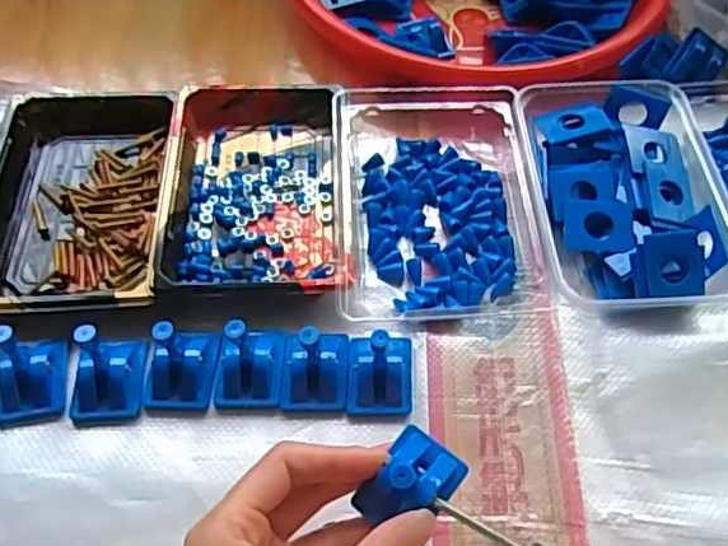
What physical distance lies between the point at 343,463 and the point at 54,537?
0.473ft

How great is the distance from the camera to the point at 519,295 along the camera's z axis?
1.346 ft

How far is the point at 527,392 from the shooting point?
0.376 meters

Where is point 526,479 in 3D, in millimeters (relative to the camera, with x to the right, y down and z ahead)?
(81, 103, 351)

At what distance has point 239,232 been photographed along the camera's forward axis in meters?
0.438

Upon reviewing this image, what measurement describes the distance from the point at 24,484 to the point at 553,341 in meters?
0.276

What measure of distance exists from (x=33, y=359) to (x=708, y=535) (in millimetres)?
348

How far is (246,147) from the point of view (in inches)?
18.89

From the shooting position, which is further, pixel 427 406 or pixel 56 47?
pixel 56 47

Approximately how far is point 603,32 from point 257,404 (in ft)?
1.191

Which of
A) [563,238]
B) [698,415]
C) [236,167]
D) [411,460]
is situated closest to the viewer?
[411,460]

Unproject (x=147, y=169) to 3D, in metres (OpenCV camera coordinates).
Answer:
(-0.137, -0.066, 0.467)

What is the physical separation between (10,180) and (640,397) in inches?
15.53

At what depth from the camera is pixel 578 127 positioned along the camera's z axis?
44.3 cm

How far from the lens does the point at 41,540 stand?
0.344 meters

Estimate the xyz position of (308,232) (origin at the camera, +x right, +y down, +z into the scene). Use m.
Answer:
(-0.033, -0.025, 0.442)

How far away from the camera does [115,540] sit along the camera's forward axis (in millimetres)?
344

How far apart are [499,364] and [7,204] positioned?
0.311 meters

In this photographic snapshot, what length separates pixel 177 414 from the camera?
383mm

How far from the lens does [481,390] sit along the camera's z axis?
0.378 m

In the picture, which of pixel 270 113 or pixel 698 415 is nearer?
pixel 698 415

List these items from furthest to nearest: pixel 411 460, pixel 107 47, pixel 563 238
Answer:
pixel 107 47 → pixel 563 238 → pixel 411 460

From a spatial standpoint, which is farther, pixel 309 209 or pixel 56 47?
pixel 56 47
